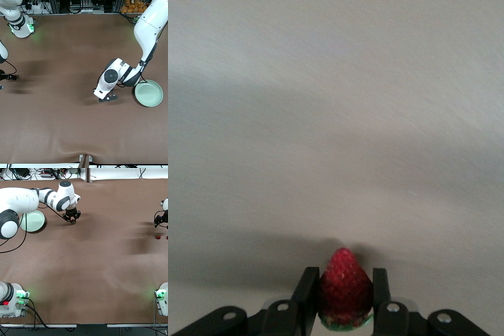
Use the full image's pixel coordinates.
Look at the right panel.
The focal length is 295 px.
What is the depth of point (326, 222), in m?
0.161
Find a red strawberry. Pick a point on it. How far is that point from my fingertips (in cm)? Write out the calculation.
Where the fingertips would meet: pixel (345, 296), depth ≈ 16.4 cm
Red strawberry: pixel (343, 287), depth ≈ 14.3 cm
Forward = object depth − fingertip depth = 14.3 − 16.4 = -2.1 cm
Right of the fingertips ≈ 0.1 cm
Down from the fingertips ≈ -1.2 cm
Total distance = √(forward² + right² + down²) = √((-2.1)² + 0.1² + (-1.2)²) = 2.4 cm
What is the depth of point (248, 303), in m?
0.173
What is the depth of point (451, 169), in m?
0.155
